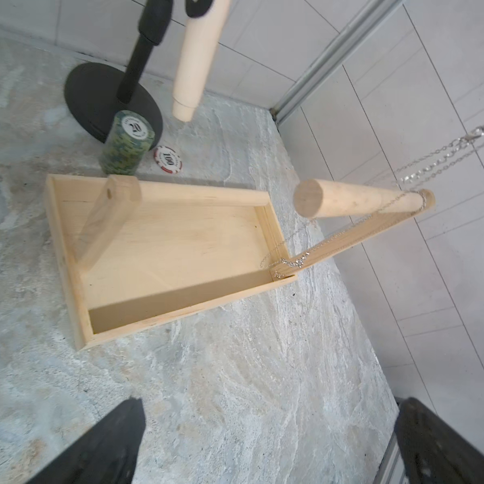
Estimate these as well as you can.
In a y-up frame laid over the photo, is the y component of the offset vector from the red-white chip at (166,157) toward the cream microphone positive or negative?
A. negative
B. positive
B. positive

For 'the gripper does not have the green patterned roll on its ___ side' to be accurate in the camera view, which word goes in the blank, right or left?
A. right
B. left
A. right

Which side, right or left, should the arm veer to deliberately nudge the green patterned roll?
A. right
B. left
B. left

Starting at the camera, which would the arm touch after the shorter straight move, the cream microphone or the red-white chip at (166,157)?
A. the cream microphone
B. the red-white chip
A. the cream microphone

